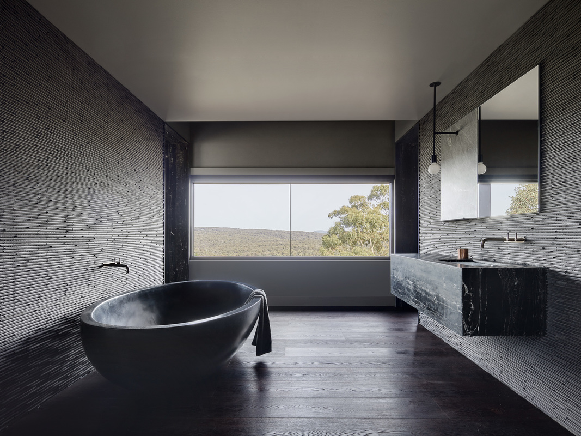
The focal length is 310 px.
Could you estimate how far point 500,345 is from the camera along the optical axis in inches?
88.3

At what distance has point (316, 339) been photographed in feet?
10.0

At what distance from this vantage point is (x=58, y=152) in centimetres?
207

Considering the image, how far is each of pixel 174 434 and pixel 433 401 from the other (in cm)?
155

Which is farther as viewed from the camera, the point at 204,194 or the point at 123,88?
the point at 204,194

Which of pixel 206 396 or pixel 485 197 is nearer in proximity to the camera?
pixel 206 396

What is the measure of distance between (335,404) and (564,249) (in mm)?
1609

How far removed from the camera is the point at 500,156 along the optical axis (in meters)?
2.24

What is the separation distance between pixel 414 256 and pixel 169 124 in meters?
3.34

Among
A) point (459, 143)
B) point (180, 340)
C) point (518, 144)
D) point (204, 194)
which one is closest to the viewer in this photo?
point (180, 340)

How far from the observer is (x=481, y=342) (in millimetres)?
2468

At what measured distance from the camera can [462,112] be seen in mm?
2773

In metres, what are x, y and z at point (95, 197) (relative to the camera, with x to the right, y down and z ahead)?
(-1.56, -0.17, 2.45)

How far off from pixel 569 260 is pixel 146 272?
3.42 metres

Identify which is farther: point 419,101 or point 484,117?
point 419,101

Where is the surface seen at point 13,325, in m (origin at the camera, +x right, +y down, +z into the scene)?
(-1.57, 0.61, 1.73)

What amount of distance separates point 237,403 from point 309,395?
467 millimetres

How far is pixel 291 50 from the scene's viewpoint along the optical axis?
2.24 meters

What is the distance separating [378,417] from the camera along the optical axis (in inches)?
70.6

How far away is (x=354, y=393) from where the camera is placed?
2.04 m

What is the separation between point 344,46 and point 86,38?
1788mm

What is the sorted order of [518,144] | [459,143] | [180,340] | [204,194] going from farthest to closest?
[204,194] > [459,143] > [518,144] > [180,340]

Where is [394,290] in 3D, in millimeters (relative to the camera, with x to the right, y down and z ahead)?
(1086, 754, 3236)
